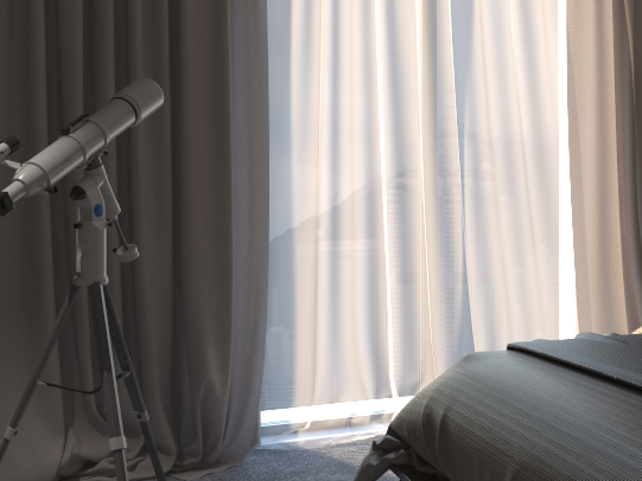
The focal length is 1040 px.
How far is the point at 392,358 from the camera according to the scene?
4411 millimetres

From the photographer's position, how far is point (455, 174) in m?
4.49

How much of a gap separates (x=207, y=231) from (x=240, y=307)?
33 centimetres

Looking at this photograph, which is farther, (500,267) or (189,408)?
(500,267)

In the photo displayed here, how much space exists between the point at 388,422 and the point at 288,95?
1.42 meters

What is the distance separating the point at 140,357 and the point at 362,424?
103cm

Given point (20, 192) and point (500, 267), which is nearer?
point (20, 192)

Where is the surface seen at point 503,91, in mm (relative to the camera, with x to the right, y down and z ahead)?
(818, -668, 4608)

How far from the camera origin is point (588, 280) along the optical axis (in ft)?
15.7

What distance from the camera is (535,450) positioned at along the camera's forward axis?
2.10 metres

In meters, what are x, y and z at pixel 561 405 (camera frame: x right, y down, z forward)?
(0.51, 0.35, 2.19)

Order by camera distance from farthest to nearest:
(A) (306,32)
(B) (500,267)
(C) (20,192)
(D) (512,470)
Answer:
(B) (500,267) → (A) (306,32) → (C) (20,192) → (D) (512,470)

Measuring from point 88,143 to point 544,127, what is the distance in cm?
222

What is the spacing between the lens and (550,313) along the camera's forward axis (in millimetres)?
4770

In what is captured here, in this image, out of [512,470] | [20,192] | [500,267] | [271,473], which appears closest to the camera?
[512,470]

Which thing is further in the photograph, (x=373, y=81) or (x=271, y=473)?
(x=373, y=81)

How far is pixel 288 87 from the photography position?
427cm

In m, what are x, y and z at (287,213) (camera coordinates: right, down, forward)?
(-0.13, -0.11, 4.29)

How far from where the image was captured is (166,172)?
13.1ft

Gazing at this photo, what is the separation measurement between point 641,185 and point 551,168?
0.48 metres

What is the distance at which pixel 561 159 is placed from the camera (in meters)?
4.73

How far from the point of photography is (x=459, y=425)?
252 cm

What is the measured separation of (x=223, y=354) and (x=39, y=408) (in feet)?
2.13
